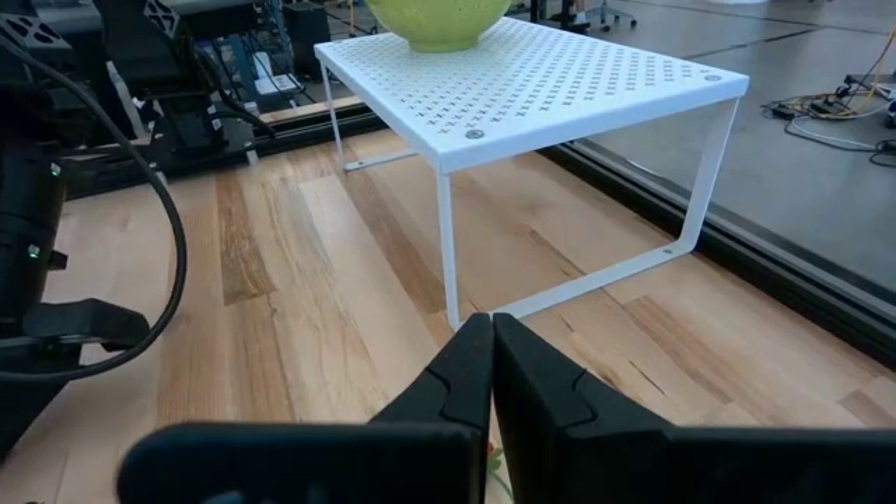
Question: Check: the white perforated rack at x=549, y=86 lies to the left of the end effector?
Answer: No.

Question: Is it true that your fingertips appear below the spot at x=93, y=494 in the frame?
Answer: No.

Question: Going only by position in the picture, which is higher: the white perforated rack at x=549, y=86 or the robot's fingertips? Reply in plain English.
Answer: The white perforated rack at x=549, y=86 is higher in the picture.

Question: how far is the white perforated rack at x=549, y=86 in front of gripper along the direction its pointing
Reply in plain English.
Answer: The white perforated rack at x=549, y=86 lies ahead of the gripper tips, along the gripper axis, by 22.6 cm.

